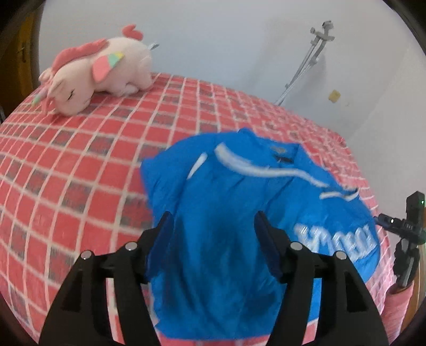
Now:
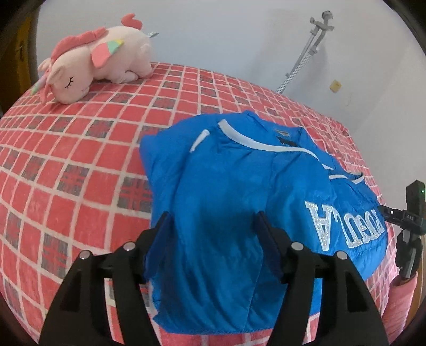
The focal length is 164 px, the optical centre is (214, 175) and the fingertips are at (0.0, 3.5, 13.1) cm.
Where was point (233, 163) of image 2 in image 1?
[228, 189]
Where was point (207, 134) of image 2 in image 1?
[204, 159]
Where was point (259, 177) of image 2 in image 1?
[253, 203]
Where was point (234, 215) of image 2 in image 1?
[228, 240]
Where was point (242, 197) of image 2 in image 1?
[236, 222]
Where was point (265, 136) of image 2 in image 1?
[261, 156]
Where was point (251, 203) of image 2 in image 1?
[243, 227]
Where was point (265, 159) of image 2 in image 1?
[258, 185]
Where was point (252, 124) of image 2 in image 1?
[248, 143]
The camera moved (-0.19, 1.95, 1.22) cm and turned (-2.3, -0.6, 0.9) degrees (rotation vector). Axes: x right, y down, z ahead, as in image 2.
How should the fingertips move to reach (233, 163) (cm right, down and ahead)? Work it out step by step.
In image 1: (228, 189)
Lens distortion: small
With the camera's turn undone = (228, 189) rotated by (2.3, 0.6, -0.9) degrees = (230, 182)
Disparity in y = 182 − 163 = 19 px
Pixels from centre = 182 − 175 = 7 px
Depth = (focal length × move down − pixels from centre × move ahead) ÷ disparity = (164 × 1.95 − 7 × 1.22) ÷ 19 = (319.8 − 8.54) ÷ 19 = 311.26 ÷ 19 = 16.4 cm
Right of the camera = (x − centre x) × depth ÷ focal length = (233 − 214) × 16.4 ÷ 164 = 1.9 cm
Down from the camera = (y − centre y) × depth ÷ focal length = (163 − 175) × 16.4 ÷ 164 = -1.2 cm
Offset = (right, down, depth) − fingertips = (1.9, -1.2, 16.4) − (0.0, 3.5, 13.1) = (1.9, -4.7, 3.3) cm
Between the fingers? no
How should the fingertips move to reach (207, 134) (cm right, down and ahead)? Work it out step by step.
In image 1: (204, 159)
Lens distortion: too large to triangulate
Depth by eye ≈ 17.6 cm
Right of the camera = (x − centre x) × depth ÷ focal length = (207 − 214) × 17.6 ÷ 164 = -0.8 cm
Down from the camera = (y − centre y) × depth ÷ focal length = (134 − 175) × 17.6 ÷ 164 = -4.4 cm
Offset = (right, down, depth) − fingertips = (-0.8, -4.4, 17.6) − (0.0, 3.5, 13.1) = (-0.8, -7.9, 4.5) cm
Between the fingers? no
